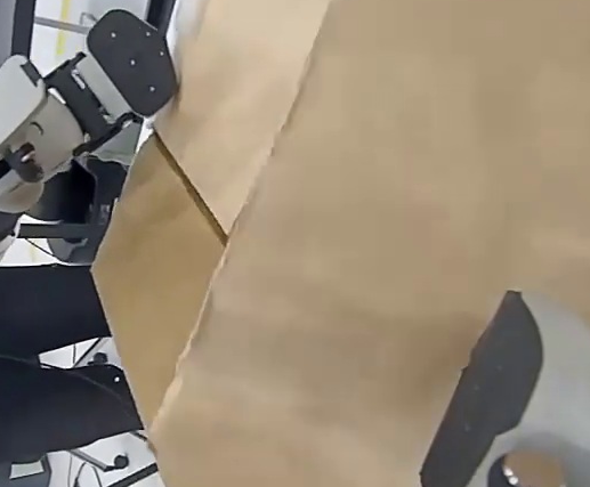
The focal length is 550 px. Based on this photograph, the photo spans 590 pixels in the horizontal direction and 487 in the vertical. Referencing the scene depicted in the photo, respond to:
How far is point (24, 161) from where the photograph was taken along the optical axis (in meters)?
0.29

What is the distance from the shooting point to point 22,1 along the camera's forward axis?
649 mm

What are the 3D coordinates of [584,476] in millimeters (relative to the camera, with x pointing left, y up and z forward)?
(-40, -33, 80)

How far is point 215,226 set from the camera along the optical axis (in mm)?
294

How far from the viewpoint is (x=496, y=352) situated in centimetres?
9.4

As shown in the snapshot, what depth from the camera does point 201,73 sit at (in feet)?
0.99

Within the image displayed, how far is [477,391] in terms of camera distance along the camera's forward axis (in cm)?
9.2

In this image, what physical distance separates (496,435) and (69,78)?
303mm

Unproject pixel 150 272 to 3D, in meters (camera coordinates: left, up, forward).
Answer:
(0.089, -0.019, 0.325)

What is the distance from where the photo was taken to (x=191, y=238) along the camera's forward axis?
306 millimetres

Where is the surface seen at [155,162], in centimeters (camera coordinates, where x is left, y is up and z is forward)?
(8.9, 4.8, 33.8)

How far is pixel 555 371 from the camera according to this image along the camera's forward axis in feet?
0.28

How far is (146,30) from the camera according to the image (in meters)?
0.31
